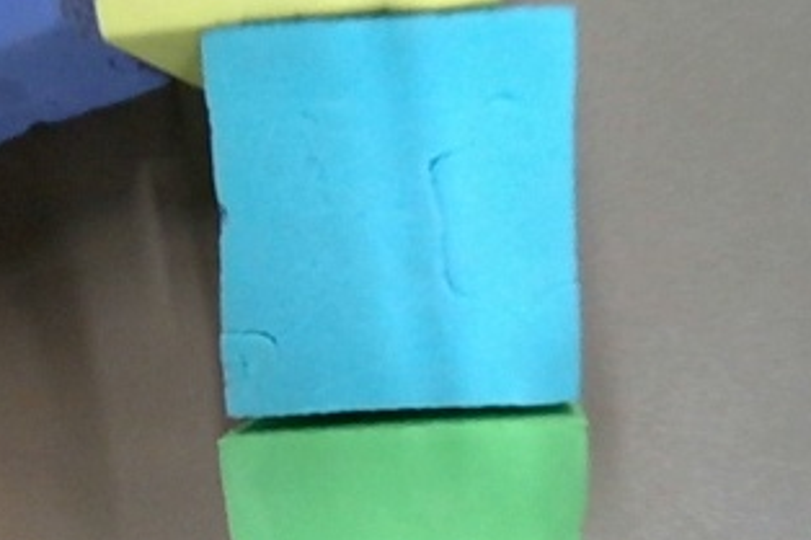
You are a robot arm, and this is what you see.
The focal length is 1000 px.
Judging by the image, how wide do you think the blue block located at [396, 156] is? -> approx. 55 millimeters
What distance is the blue block located at [396, 156] from the camera at? -> approx. 156 millimeters
